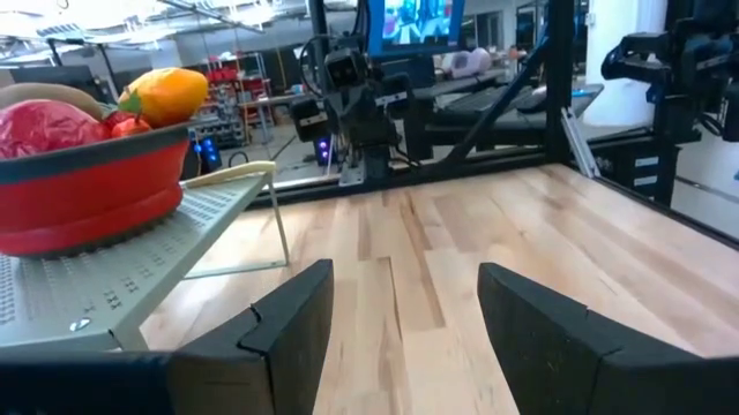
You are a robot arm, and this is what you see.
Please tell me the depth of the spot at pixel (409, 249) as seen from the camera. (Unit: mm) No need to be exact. 371 millimetres
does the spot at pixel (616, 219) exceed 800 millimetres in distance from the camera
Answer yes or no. No
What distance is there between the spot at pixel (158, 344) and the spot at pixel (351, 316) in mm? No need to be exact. 161 millimetres
